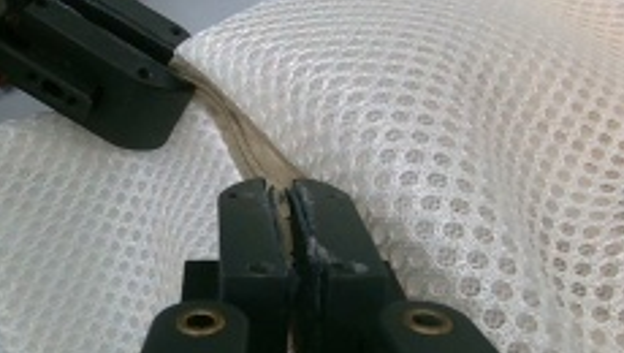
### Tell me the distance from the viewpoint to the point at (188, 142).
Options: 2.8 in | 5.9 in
5.9 in

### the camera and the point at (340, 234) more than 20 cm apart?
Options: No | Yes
No

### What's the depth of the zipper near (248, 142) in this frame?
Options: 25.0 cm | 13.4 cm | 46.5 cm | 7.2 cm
13.4 cm

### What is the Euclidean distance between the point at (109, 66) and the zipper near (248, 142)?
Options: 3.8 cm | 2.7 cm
3.8 cm

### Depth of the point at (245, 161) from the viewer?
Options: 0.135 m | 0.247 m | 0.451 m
0.135 m

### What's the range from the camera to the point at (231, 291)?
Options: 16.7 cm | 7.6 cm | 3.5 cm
7.6 cm

